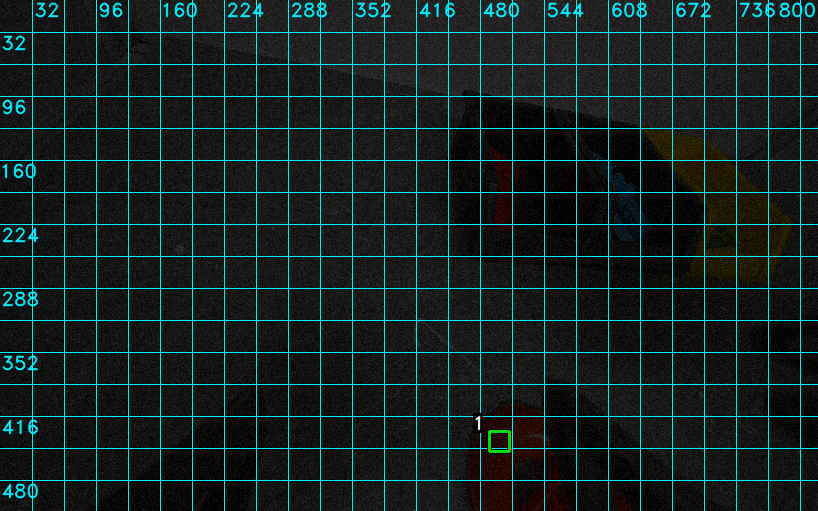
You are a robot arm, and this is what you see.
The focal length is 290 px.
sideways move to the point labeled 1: 64 mm right
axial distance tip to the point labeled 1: 55 mm
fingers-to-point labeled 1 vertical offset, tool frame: 114 mm down
